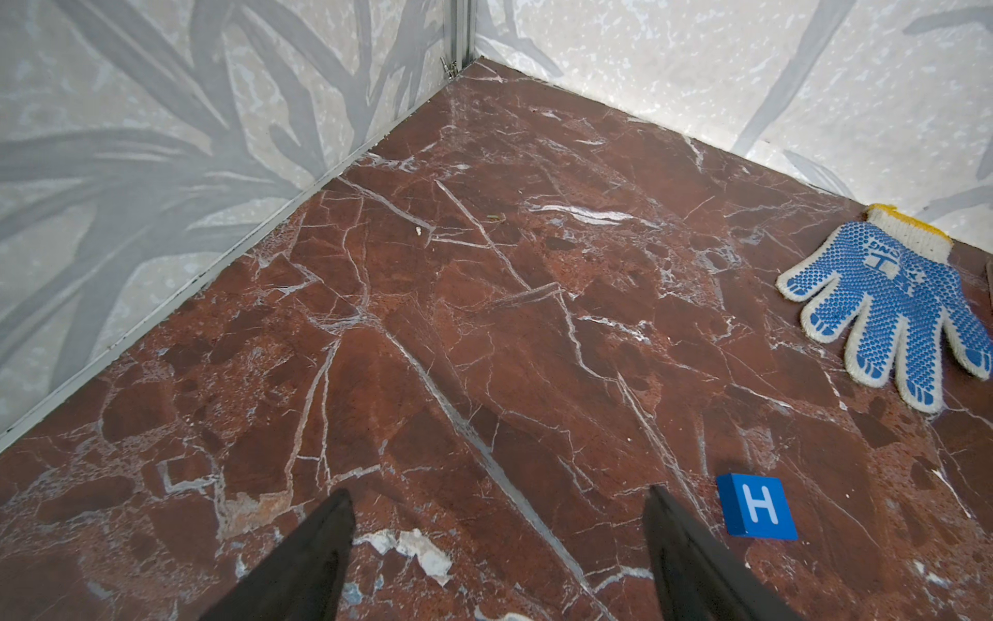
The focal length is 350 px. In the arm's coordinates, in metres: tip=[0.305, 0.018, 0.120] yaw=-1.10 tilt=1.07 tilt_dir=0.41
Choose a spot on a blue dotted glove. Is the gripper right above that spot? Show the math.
Blue dotted glove: at (881, 272)
Spot straight below the gripper: (466, 537)
Gap right in the image ~ 0.367 m
Gap up in the image ~ 0.190 m
Image right, in the arm's axes = (cos(yaw), sin(yaw)) = (cos(-1.10), sin(-1.10)) = (0.454, -0.891)
Image up, in the arm's axes = (-sin(yaw), cos(yaw)) = (0.891, 0.454)
Move = gap right * image right + gap up * image up = 0.367 * (0.454, -0.891) + 0.190 * (0.891, 0.454) = (0.336, -0.241) m
Goal = tip + move = (0.305, 0.018) + (0.336, -0.241) = (0.641, -0.223) m
Distance to move = sqrt(0.336**2 + (-0.241)**2) = 0.413 m
Lined up (within 0.02 m)? 0.413 >= 0.02, so no
